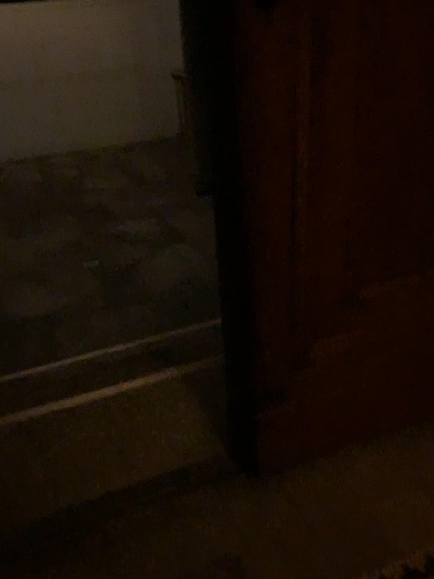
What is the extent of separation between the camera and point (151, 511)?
1749 millimetres

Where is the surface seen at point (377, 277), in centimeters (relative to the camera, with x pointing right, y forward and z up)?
(51, 174, 4)

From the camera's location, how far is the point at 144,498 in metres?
1.79

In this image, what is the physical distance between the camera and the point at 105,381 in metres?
2.43

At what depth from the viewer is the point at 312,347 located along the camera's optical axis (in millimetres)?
1740

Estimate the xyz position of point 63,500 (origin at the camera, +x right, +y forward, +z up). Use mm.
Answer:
(-497, 1780, -684)

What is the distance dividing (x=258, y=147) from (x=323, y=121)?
0.19 meters

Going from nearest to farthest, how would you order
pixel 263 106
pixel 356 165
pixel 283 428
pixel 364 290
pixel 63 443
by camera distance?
1. pixel 263 106
2. pixel 356 165
3. pixel 364 290
4. pixel 283 428
5. pixel 63 443

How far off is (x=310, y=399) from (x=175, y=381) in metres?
0.66

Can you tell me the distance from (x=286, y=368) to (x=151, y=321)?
2.46 m

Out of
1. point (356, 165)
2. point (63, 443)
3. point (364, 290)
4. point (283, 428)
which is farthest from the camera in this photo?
point (63, 443)

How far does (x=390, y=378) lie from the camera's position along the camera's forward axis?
1.95 meters

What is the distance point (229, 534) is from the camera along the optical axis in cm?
166

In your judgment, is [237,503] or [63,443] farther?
[63,443]

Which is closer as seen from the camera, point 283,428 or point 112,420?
point 283,428

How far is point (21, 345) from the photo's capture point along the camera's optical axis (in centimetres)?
394

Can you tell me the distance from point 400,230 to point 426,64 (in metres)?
0.48

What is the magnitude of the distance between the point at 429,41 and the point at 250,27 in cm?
53

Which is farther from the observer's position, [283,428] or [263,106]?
[283,428]

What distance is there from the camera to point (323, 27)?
1.28 meters

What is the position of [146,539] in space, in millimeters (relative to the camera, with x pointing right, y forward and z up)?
(-213, 1661, -758)

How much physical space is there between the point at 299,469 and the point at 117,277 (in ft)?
10.7

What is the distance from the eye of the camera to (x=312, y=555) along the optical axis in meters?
1.58
